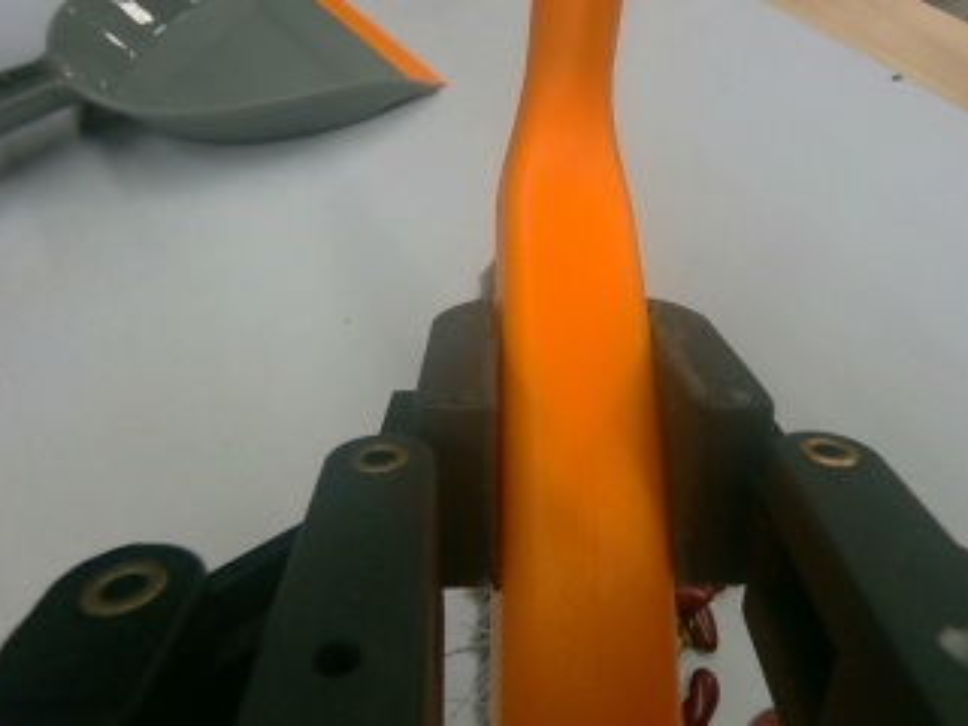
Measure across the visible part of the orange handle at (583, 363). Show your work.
Physical span ≈ 2.0 cm
Endpoints: (503, 363), (651, 363)
Span in the image = 651 − 503 = 148 px
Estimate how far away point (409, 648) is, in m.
0.050
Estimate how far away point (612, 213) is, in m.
0.086
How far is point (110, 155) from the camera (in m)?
0.316
